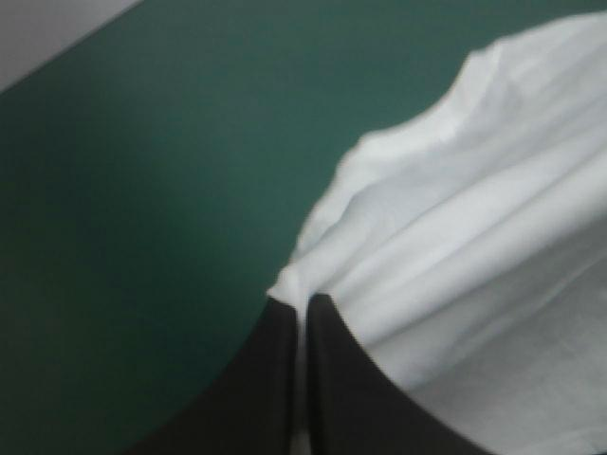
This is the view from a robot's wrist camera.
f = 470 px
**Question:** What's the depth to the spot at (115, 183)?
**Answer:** ~44 cm

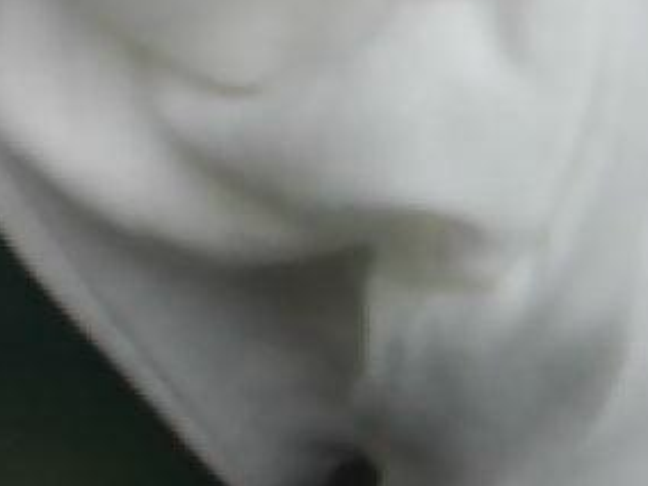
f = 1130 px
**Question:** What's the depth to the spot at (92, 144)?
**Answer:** ~10 cm

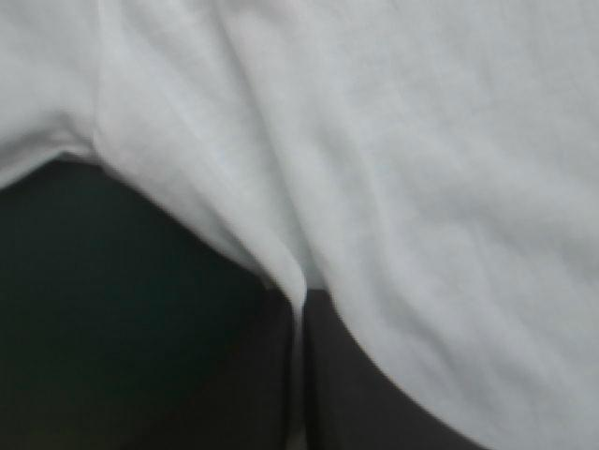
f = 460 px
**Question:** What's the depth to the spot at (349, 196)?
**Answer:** ~12 cm

